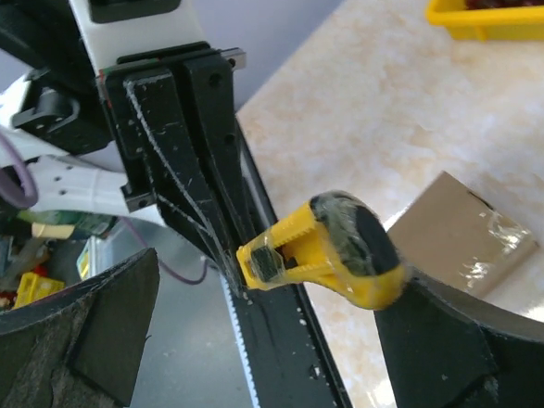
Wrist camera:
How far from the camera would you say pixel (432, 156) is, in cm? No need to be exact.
45
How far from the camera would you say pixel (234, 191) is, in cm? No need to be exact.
20
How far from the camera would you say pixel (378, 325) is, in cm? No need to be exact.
13
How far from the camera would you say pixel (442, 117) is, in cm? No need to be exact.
46
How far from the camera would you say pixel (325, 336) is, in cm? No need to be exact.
47
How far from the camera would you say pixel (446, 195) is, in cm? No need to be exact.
37
